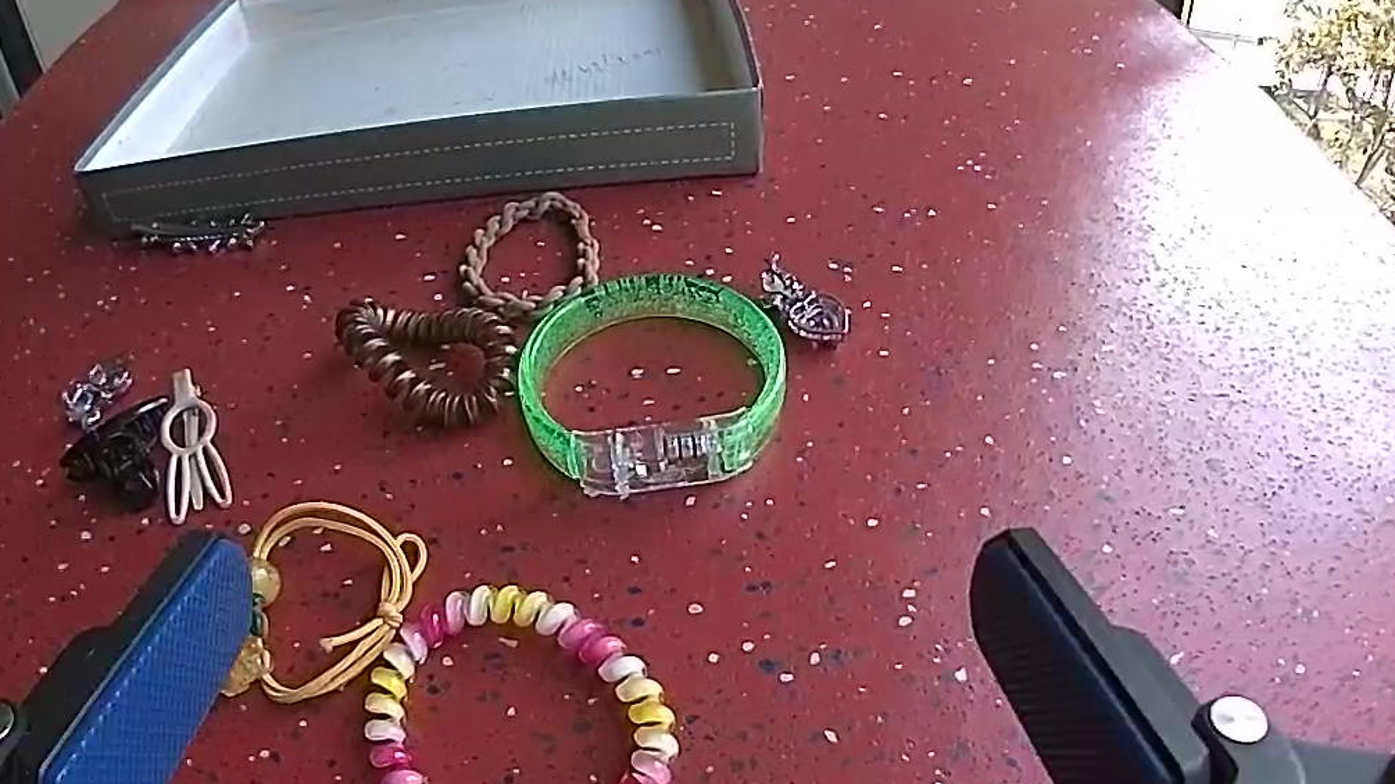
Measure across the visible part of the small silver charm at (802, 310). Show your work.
True span ≈ 3.1 cm
Endpoints: (761, 285), (845, 337)
Apparent span = √((845 - 761)² + (337 - 285)²) = 99 px
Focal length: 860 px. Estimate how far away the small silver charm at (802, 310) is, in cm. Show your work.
Distance = focal length · true span / apparent span = 860 · 3.1 / 99 = 26.9 cm
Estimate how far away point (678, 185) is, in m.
0.321
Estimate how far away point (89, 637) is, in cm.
7.8
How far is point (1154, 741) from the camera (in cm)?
6.1
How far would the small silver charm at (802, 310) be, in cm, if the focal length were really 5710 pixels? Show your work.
Distance = focal length · true span / apparent span = 5710 · 3.1 / 99 = 178.8 cm
